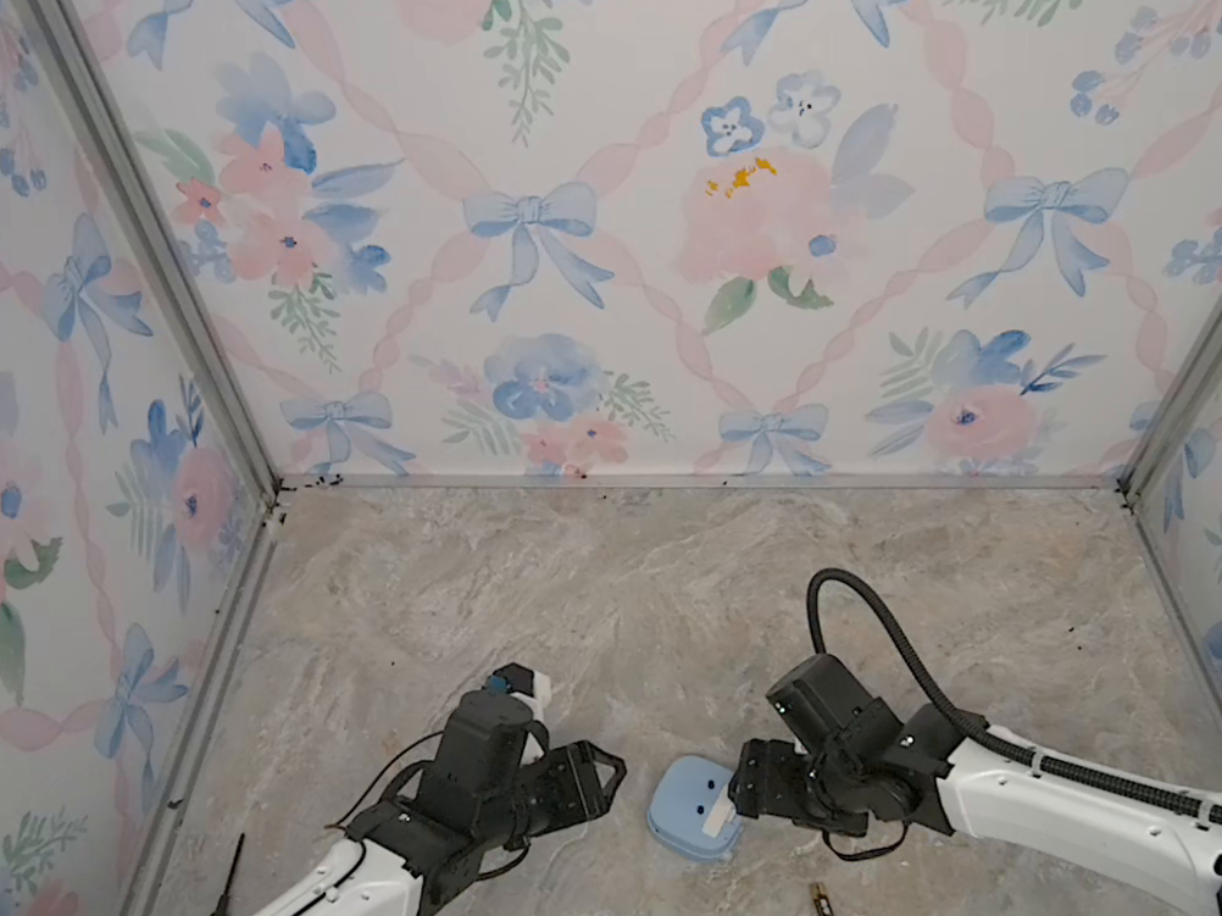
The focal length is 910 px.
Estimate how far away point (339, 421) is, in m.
1.207
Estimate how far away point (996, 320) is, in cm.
107.9
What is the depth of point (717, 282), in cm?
105.0
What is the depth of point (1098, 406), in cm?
118.3
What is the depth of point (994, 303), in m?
1.068
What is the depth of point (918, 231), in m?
1.002
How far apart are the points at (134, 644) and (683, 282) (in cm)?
71.9
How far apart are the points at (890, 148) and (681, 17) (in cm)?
24.9
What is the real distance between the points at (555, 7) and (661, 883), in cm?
83.0
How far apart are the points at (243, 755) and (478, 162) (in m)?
0.676
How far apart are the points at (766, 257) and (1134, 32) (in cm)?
39.4
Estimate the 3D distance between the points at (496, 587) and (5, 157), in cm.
62.3
